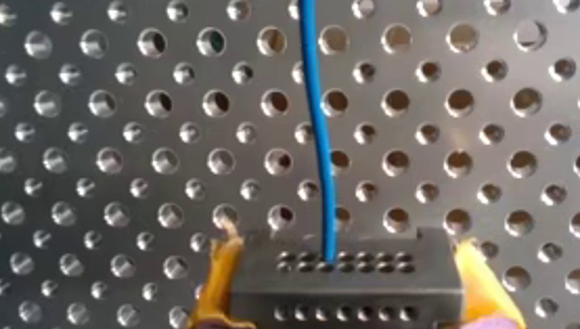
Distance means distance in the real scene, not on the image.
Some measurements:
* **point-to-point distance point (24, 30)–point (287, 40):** 0.090 m.
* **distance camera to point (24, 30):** 0.221 m.
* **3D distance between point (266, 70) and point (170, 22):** 0.035 m.
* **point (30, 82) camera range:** 0.225 m.
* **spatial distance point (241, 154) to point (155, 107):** 0.034 m.
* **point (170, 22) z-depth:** 0.210 m.
